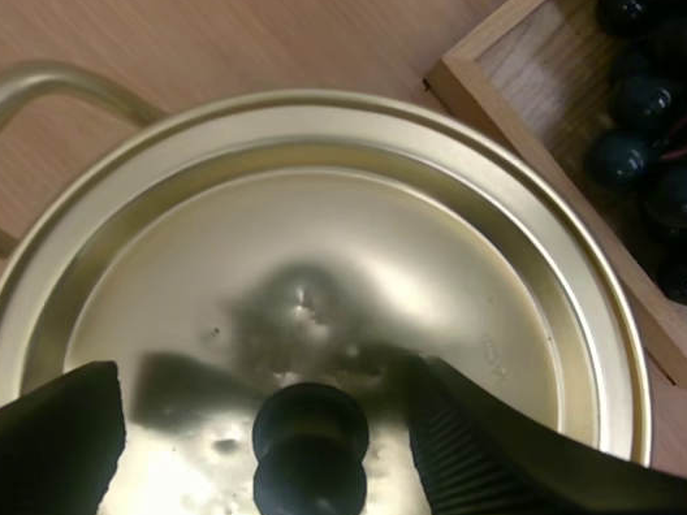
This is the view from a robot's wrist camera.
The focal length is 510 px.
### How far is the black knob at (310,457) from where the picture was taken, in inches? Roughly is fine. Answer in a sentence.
From the lens, the black knob at (310,457) is about 4 inches away.

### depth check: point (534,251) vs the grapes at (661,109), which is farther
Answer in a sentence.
Of point (534,251) and the grapes at (661,109), the more remote from the camera is the grapes at (661,109).

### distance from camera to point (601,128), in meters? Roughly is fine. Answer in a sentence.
Point (601,128) lies at roughly 0.19 meters from the camera.

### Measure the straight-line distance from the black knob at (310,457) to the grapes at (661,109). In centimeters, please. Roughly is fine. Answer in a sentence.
Measured point to point, the black knob at (310,457) and the grapes at (661,109) are 15 centimeters apart.

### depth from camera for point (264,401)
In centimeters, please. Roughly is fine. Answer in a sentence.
The range from the camera to point (264,401) is 13 centimeters.

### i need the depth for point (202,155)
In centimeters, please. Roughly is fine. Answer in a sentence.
From the viewpoint of this photo, point (202,155) is 12 centimeters away.

